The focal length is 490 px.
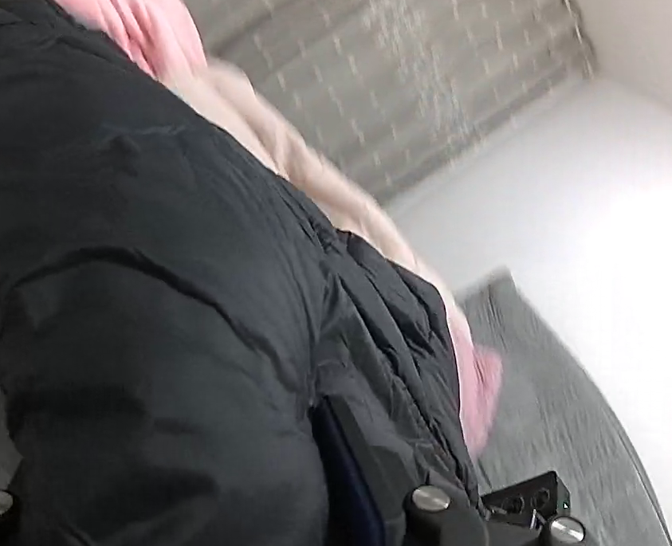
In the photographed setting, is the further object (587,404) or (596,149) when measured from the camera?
(596,149)

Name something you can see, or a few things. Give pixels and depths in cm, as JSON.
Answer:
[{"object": "pink coat", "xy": [147, 13], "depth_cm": 82.1}, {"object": "black puffy coat", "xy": [167, 355], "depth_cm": 8.3}]

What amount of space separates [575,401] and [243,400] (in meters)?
2.04

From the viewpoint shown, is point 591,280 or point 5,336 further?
point 591,280

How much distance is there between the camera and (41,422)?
2.94 inches

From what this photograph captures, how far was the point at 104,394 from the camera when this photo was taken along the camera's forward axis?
0.08 m

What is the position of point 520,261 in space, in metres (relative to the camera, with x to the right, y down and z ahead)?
(0.982, -0.069, 2.469)

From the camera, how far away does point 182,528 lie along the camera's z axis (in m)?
0.07

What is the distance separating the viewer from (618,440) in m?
1.60

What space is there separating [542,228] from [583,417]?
113.1 centimetres

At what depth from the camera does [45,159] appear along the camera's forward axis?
9.9cm

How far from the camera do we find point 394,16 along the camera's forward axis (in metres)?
2.31

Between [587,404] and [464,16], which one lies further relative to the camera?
[464,16]

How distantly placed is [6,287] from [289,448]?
6.7 cm

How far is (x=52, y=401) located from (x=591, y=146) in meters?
3.22

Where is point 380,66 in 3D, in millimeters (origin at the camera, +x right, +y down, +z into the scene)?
(283, -1090, 2468)

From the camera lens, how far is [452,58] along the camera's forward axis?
2561 millimetres

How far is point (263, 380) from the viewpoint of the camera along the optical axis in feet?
0.31
